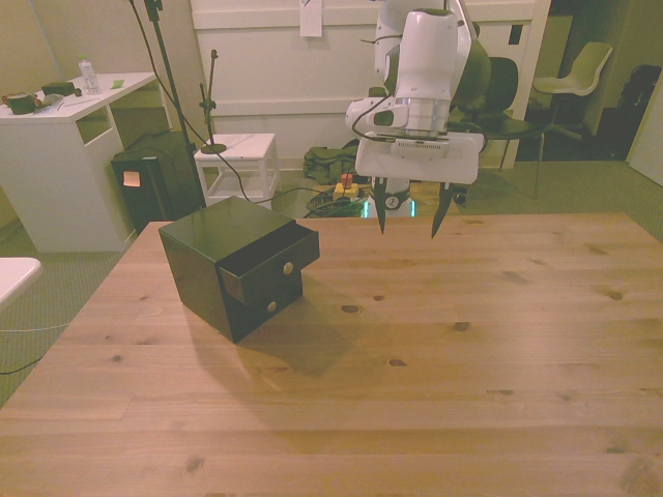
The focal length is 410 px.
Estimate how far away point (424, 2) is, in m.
0.76
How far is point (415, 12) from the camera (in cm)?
59.8
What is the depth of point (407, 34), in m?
0.60
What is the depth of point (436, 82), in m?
0.60
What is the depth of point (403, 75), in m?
0.62
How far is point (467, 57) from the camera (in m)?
0.67
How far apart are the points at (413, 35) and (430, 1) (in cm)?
23.2
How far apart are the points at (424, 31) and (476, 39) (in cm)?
18.2
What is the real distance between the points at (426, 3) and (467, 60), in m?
0.18
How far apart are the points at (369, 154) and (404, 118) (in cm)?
8.2
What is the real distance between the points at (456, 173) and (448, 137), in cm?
5.9
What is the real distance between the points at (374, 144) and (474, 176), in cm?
17.1
